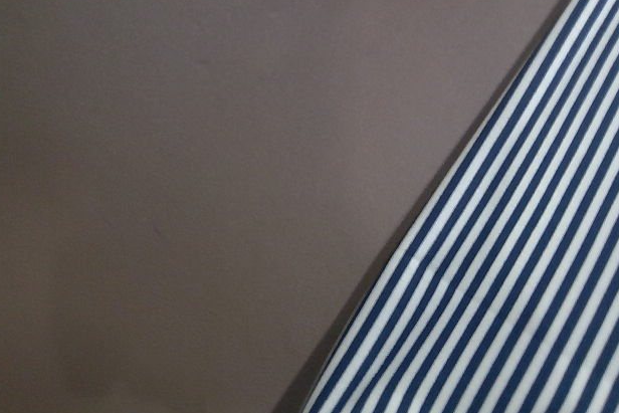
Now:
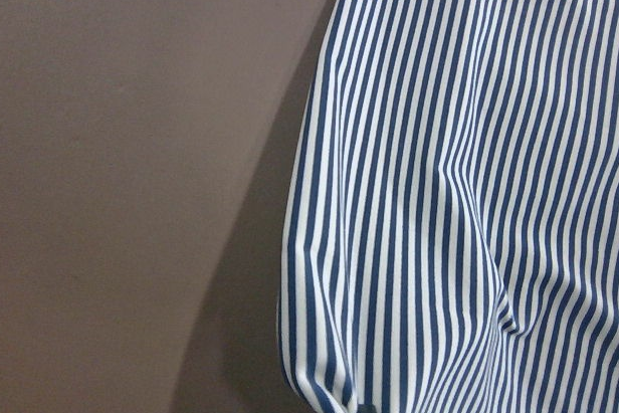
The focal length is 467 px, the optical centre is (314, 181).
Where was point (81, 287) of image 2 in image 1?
[163, 247]
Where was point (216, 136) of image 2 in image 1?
[376, 101]
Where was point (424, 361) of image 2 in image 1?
out of view
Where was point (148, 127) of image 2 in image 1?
[293, 68]
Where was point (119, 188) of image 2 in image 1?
[239, 135]
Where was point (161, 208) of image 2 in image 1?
[284, 174]
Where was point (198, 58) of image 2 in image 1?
out of view
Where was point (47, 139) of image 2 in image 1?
[170, 53]
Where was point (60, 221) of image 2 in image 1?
[159, 157]
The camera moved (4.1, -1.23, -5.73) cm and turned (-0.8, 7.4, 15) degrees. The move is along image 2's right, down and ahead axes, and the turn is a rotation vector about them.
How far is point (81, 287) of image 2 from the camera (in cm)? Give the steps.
In image 1: (163, 247)
Lens distortion: small
Without the rotation = (163, 247) rotated by (0.8, -7.4, -15) degrees = (117, 290)
Shift in x = 117 - 81 = 36 px
Pixels from centre = 117 - 314 = -197 px
Depth = (focal length × move right - pixels from centre × move ahead) / shift = (467 × 4.1 - (-197) × (-5.73)) / 36 = (1914.7 - 1128.81) / 36 = 785.89 / 36 = 21.8 cm
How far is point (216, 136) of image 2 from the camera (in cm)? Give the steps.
In image 1: (376, 101)
Lens distortion: small
Without the rotation = (376, 101) rotated by (0.8, -7.4, -15) degrees = (293, 89)
Shift in x = 293 - 216 = 77 px
Pixels from centre = 293 - 314 = -21 px
Depth = (focal length × move right - pixels from centre × move ahead) / shift = (467 × 4.1 - (-21) × (-5.73)) / 77 = (1914.7 - 120.33) / 77 = 1794.37 / 77 = 23.3 cm
